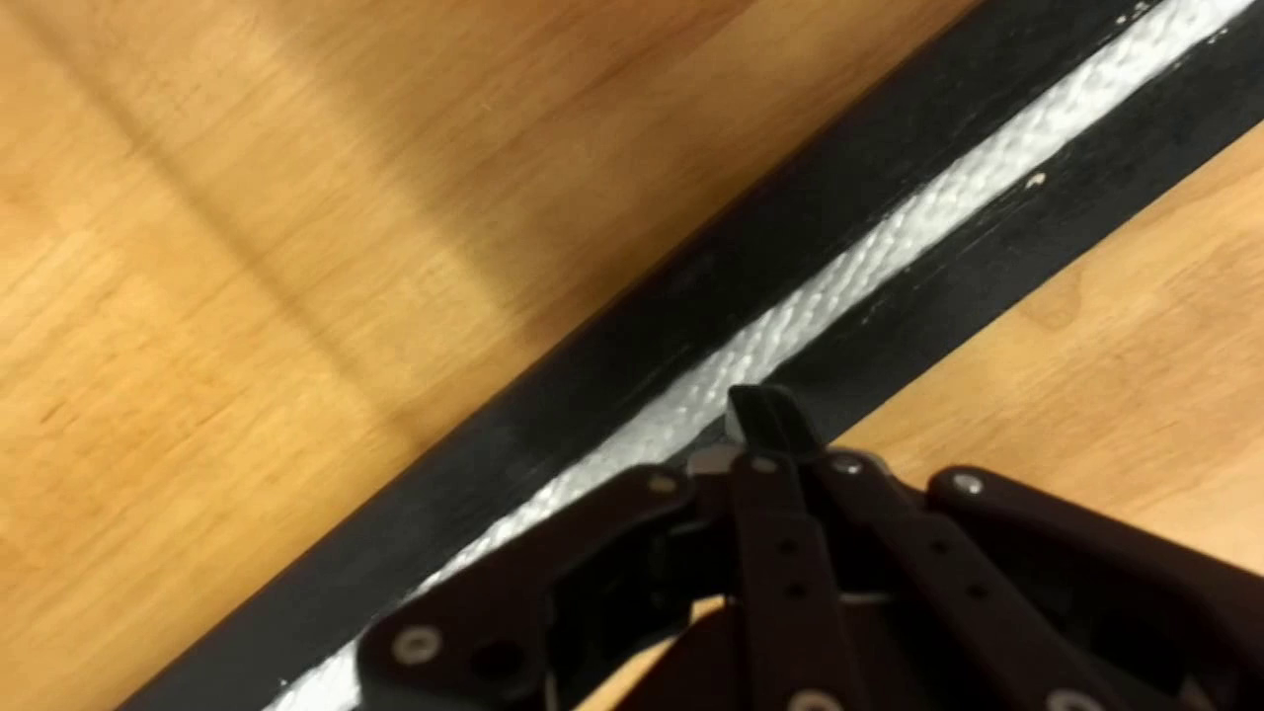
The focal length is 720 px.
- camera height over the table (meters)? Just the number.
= 0.240
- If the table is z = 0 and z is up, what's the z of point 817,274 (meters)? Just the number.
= 0.055
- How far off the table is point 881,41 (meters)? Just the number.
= 0.000
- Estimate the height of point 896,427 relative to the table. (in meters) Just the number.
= 0.000
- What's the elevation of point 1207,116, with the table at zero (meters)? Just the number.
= 0.054
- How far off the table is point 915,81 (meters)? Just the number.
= 0.055
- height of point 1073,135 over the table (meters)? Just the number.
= 0.054
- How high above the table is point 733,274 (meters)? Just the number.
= 0.055
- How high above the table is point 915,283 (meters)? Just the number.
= 0.055
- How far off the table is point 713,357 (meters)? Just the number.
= 0.055
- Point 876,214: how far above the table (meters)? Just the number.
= 0.055
